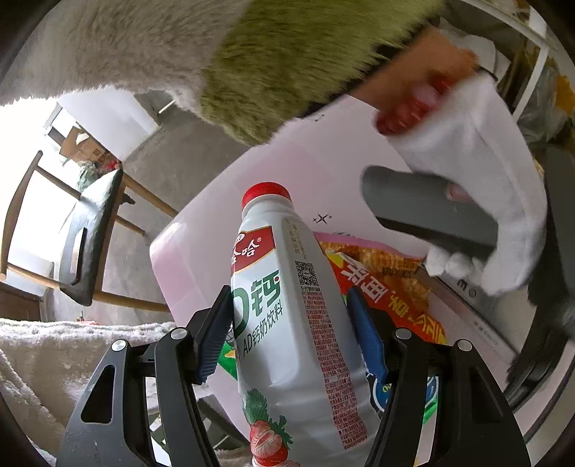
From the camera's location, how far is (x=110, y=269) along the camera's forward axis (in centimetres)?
115.3

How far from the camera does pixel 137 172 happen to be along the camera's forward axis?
54.79 inches

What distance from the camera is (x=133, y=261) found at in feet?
3.644

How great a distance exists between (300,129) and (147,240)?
49.02 inches

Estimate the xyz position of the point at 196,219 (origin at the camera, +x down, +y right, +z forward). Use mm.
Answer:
(-23, -133, 281)

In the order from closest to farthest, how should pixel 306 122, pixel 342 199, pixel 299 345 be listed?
pixel 299 345
pixel 342 199
pixel 306 122

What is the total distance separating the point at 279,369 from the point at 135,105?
2.021 metres

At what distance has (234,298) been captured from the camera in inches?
3.89

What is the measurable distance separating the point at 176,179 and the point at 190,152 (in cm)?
21.2

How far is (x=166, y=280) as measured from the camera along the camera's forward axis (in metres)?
0.258

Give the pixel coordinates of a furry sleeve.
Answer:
(252,54)

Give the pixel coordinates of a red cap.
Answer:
[266, 192]

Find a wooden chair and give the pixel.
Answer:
(86, 229)

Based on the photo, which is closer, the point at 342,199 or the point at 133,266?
the point at 342,199

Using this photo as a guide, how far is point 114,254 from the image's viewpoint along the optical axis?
1181mm

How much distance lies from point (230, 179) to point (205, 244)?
9.5 cm

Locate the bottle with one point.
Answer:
[299,335]

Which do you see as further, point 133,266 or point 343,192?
point 133,266

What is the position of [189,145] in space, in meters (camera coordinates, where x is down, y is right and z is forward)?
(-0.630, -0.721, 1.324)

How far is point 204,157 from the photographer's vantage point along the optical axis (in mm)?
1238

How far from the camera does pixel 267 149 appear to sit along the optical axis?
28.9 cm
